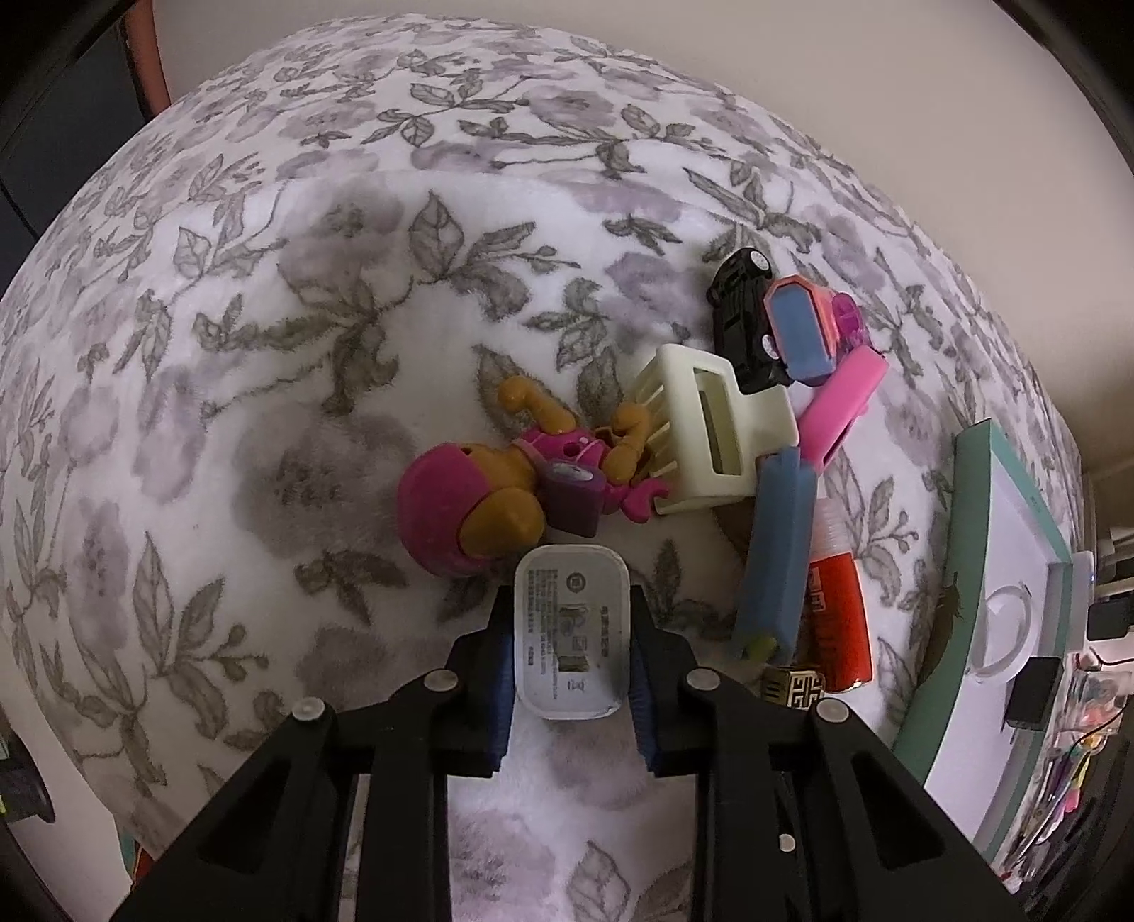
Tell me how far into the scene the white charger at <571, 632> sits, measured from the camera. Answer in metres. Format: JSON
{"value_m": 0.10}
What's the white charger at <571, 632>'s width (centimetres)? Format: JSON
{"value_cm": 3}
